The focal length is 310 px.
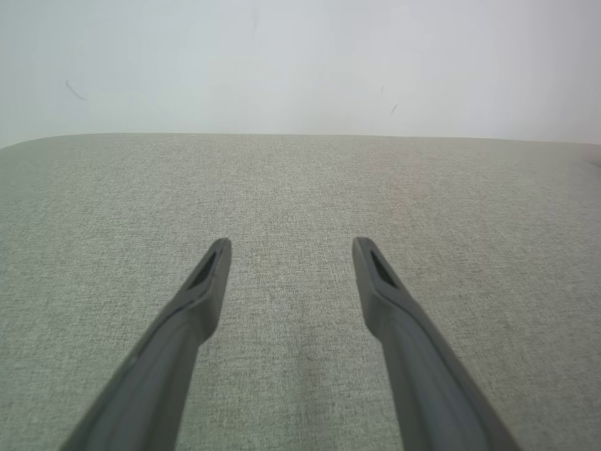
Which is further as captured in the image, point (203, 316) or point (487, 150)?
point (487, 150)

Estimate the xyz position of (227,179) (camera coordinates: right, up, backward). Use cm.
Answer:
(-6.6, 4.1, -27.2)

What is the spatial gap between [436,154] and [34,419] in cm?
39.5

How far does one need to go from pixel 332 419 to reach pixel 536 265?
179 millimetres

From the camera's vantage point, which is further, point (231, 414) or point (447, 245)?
point (447, 245)

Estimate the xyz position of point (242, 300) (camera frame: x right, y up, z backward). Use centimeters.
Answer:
(-3.4, -4.3, -17.4)

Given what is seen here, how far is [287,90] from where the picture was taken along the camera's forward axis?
1.696 ft

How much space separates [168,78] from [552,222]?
53.0cm

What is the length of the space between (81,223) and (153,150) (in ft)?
0.445

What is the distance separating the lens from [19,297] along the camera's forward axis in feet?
0.536

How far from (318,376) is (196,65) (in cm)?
49.1

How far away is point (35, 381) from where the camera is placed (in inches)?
5.29

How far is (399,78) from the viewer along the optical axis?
1.763ft

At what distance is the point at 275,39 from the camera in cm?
46.7

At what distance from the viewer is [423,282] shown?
194 mm

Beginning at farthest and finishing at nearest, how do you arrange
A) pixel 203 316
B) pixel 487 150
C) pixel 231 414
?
pixel 487 150, pixel 231 414, pixel 203 316

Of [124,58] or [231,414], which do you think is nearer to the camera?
[231,414]

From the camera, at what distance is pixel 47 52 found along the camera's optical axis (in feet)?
1.395

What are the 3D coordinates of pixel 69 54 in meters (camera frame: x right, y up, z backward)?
(-0.356, 0.263, -0.433)

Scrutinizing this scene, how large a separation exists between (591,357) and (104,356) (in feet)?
0.851

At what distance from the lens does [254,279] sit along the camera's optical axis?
18.5 centimetres

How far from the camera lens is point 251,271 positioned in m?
0.189

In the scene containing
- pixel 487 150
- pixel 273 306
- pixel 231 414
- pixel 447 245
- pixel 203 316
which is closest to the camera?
pixel 203 316
